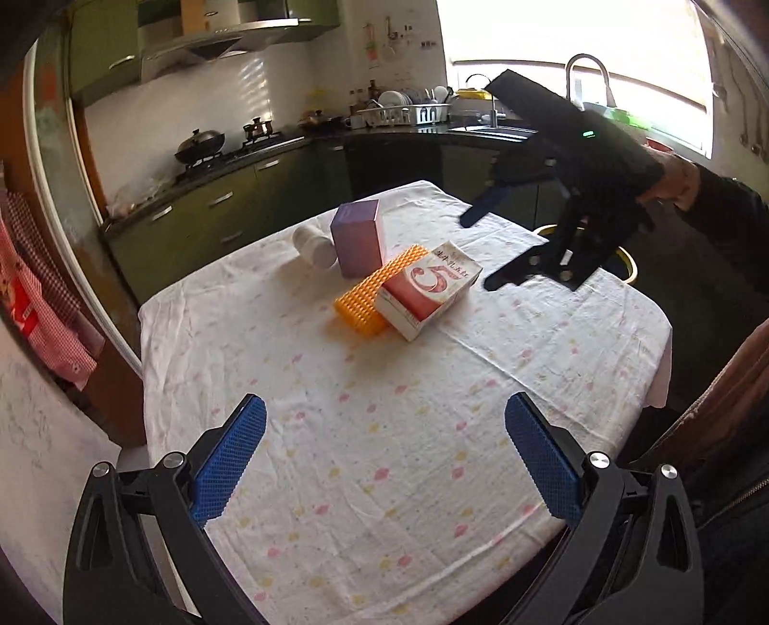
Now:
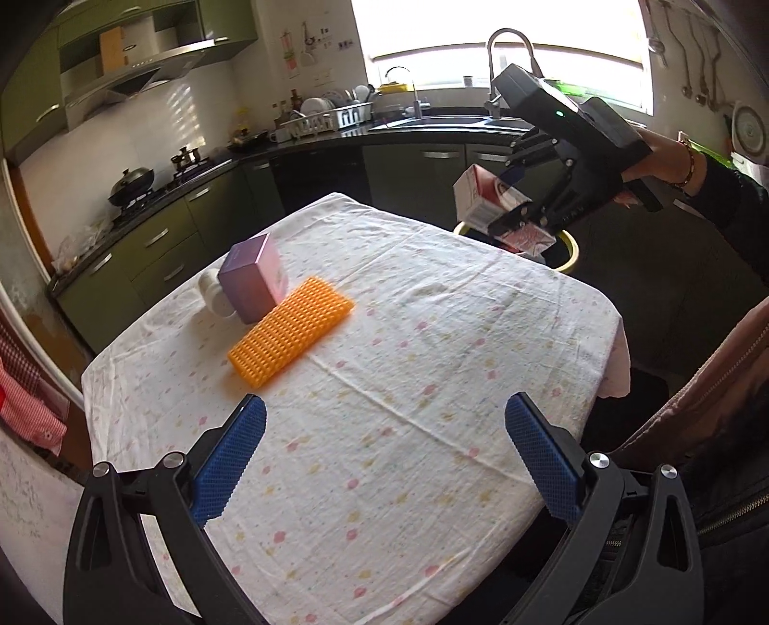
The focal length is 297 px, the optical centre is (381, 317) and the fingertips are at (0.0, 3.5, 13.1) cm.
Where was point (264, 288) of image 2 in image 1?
[376, 246]
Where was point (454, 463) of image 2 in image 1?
[548, 415]
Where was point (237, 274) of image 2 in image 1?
[352, 227]
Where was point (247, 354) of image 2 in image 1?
[357, 302]
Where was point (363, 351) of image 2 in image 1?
[467, 315]
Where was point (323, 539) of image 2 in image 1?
[429, 477]
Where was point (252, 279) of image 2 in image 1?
[367, 235]
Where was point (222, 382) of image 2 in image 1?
[322, 327]
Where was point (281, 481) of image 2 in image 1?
[387, 419]
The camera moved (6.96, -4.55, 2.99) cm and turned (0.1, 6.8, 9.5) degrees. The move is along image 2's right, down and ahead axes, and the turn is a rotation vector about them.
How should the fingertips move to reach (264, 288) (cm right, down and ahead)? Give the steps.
Match in image 1: (376, 246)
Lens distortion: too large to triangulate
Estimated depth: about 31.5 cm
Right of the camera: about -13.2 cm
Down from the camera: about -3.3 cm
From the fingertips = (right, down, depth) - fingertips = (-13.2, -3.3, 31.5) - (0.0, 3.5, 13.1) = (-13.2, -6.8, 18.4) cm
Between the fingers? no
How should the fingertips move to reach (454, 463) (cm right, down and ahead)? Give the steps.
Match in image 1: (548, 415)
Lens distortion: significant, but it mostly cancels in the depth
With the camera's turn undone = (548, 415) rotated by (-0.1, -6.8, -9.5) degrees = (517, 385)
Parallax in y = 385 - 463 = -78 px
Pixels from centre = 385 - 317 = 68 px
Depth = (focal length * move down - pixels from centre * move ahead) / parallax = (297 * (-4.55) - 68 * 2.99) / (-78) = (-1351.35 - 203.32) / (-78) = -1554.67 / (-78) = 19.9 cm
Right of the camera: about 5.5 cm
Down from the camera: about 11.0 cm
From the fingertips = (right, down, depth) - fingertips = (5.5, 11.0, 19.9) - (0.0, 3.5, 13.1) = (5.5, 7.5, 6.8) cm
Between the fingers? no
